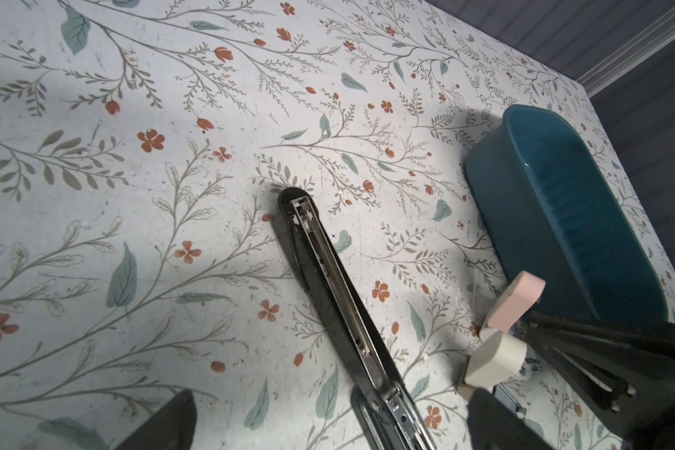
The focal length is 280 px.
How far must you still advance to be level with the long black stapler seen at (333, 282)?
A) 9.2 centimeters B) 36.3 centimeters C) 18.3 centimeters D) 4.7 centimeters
A) 9.2 centimeters
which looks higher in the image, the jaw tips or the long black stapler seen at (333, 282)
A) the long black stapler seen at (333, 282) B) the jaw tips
A) the long black stapler seen at (333, 282)
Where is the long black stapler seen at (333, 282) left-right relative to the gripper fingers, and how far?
right by 0.3 centimeters
